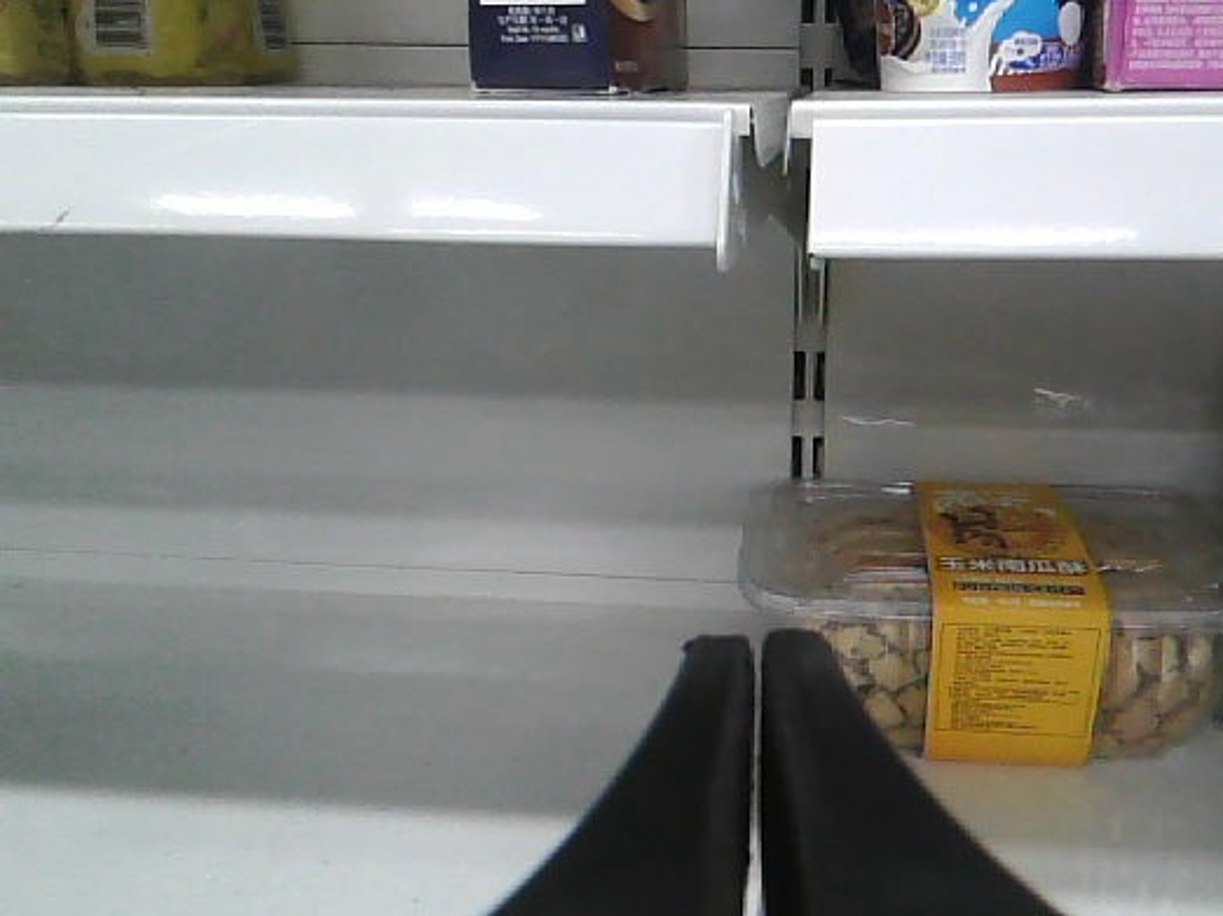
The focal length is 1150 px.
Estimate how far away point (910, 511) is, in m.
0.593
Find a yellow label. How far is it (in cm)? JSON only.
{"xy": [1017, 589], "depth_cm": 49.6}
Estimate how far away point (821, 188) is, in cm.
23.3
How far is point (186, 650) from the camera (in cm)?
64.8
